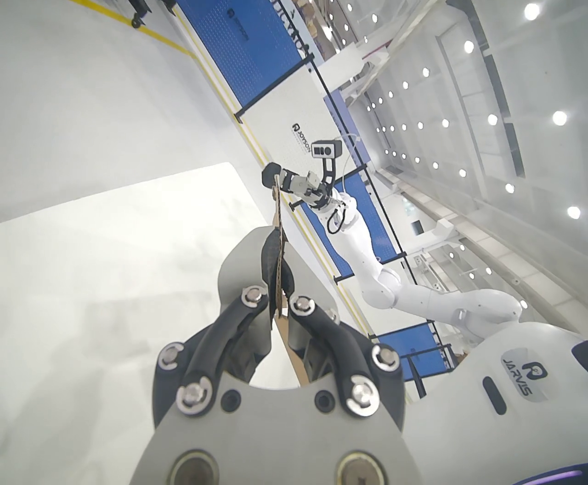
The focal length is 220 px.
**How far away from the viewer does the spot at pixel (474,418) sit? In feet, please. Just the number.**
1.2

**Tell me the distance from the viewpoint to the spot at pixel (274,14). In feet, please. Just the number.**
7.8

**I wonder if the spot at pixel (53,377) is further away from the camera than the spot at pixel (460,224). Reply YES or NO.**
NO

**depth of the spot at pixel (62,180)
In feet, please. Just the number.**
2.7

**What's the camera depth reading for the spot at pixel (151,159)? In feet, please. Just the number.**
4.3

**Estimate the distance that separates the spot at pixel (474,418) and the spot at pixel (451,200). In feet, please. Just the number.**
22.2

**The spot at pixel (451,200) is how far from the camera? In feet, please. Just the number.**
18.2

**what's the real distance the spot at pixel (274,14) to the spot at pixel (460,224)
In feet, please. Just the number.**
18.6

